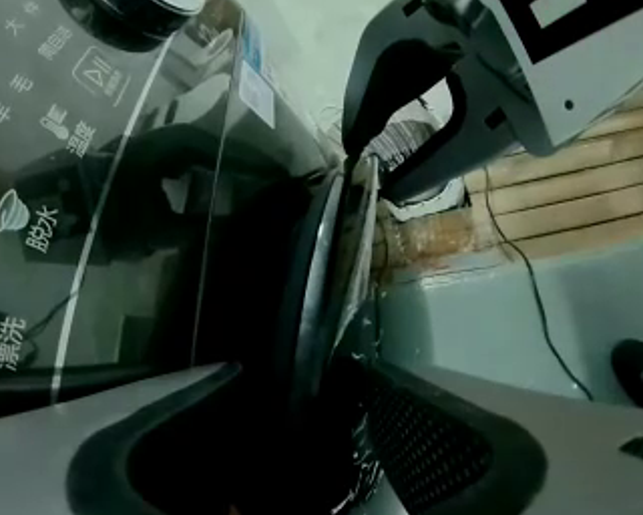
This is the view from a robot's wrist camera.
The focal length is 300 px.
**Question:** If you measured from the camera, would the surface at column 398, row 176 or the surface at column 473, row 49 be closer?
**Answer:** the surface at column 473, row 49

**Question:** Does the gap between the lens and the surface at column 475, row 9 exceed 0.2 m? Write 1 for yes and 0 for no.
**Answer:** 0

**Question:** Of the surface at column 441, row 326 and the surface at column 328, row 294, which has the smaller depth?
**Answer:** the surface at column 328, row 294

